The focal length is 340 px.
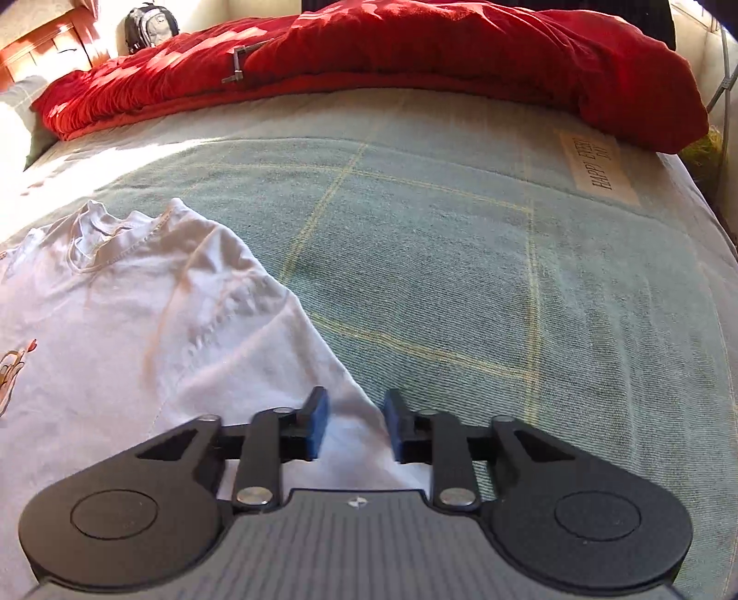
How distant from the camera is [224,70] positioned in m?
0.458

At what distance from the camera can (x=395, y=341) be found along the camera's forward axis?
7.20 inches

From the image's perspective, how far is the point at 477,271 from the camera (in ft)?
0.680

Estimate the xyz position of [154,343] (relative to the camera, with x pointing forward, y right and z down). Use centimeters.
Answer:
(18.2, -12.3, 1.5)

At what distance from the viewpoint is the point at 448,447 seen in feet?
0.252

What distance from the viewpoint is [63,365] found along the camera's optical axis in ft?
0.594

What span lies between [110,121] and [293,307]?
33.74 inches

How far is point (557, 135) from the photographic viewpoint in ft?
1.054

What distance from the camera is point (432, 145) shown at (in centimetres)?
30.1

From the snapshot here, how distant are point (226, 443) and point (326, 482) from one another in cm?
6.6

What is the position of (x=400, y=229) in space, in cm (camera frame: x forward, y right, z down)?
(23.2, 3.0, -6.1)

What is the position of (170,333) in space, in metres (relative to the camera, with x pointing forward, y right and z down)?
(0.184, -0.111, 0.009)

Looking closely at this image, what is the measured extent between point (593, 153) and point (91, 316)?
526mm

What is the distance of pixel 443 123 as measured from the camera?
1.085 ft

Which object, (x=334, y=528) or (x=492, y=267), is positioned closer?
(x=334, y=528)

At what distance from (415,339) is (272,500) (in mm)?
137

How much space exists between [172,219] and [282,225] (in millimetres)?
98

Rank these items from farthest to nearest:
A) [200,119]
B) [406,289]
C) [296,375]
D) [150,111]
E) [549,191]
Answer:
[150,111] → [200,119] → [549,191] → [406,289] → [296,375]

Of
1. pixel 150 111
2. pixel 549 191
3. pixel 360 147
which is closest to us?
pixel 549 191

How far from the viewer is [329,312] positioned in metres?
0.196

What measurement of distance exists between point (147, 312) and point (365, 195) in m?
0.181

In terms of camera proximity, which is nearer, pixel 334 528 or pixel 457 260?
pixel 334 528

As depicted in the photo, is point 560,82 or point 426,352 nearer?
point 426,352
